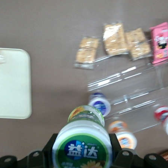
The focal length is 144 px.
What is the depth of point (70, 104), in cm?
56.4
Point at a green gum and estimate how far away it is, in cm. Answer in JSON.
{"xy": [82, 152], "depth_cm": 12.2}
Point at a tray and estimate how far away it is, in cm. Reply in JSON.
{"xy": [3, 93], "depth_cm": 54.9}
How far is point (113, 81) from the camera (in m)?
0.548
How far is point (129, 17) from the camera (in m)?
0.505
